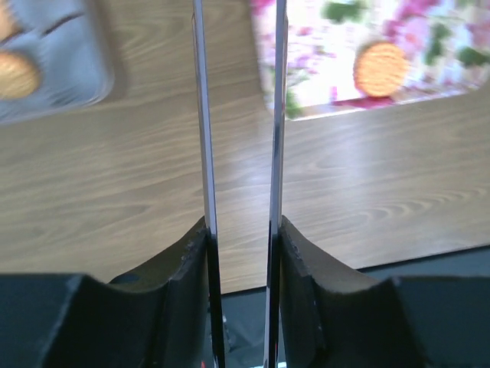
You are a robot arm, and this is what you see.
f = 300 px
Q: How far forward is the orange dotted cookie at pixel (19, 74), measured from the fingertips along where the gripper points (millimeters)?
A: 160 millimeters ahead.
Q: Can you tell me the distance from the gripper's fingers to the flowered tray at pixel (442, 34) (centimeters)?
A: Approximately 27.9 centimeters.
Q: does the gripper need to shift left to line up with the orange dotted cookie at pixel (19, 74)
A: Yes.
